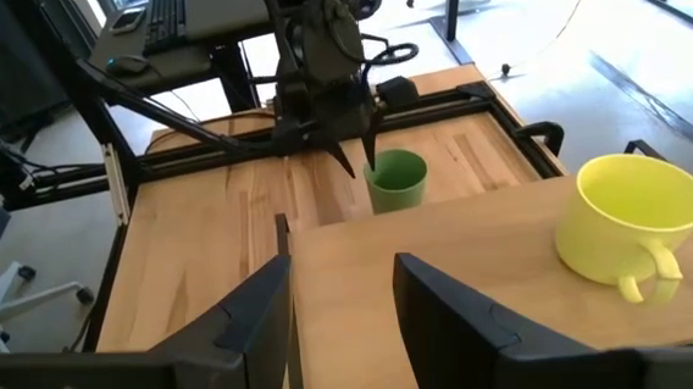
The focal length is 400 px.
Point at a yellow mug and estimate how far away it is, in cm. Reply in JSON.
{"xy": [626, 224], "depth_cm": 29.7}
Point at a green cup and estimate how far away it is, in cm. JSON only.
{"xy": [388, 194], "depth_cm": 52.6}
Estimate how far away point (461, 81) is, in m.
0.874
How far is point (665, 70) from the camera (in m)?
2.211
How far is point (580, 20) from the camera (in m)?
2.751
